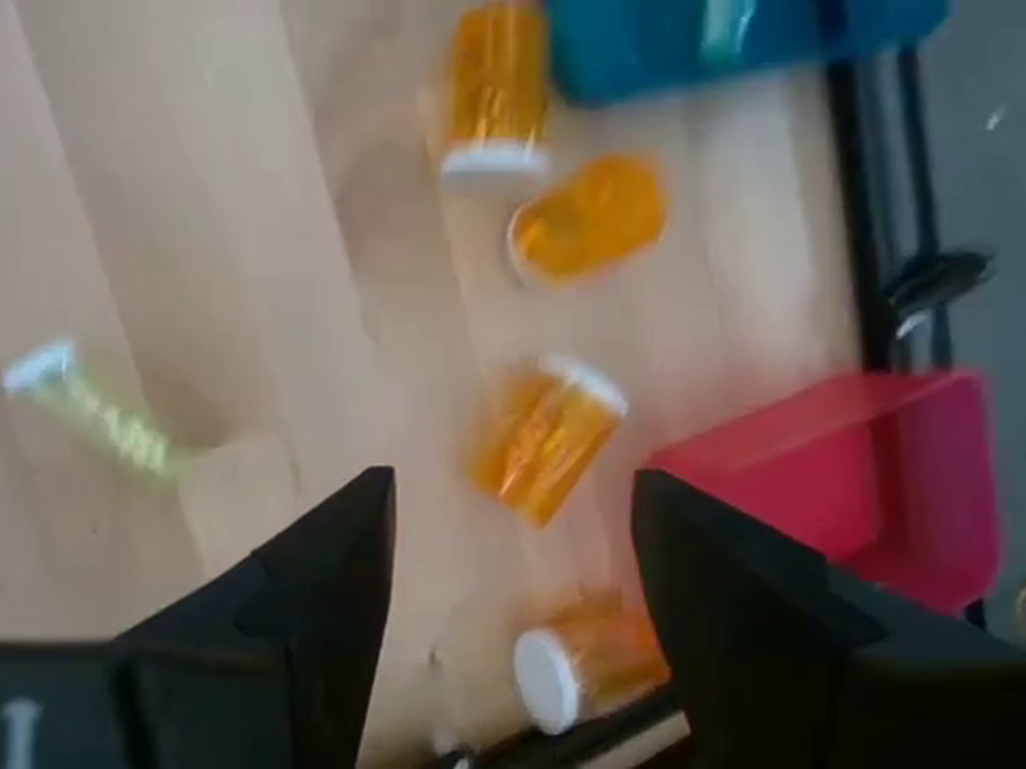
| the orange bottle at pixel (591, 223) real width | 38 mm |
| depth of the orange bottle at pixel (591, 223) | 270 mm |
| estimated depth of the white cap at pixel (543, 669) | 332 mm |
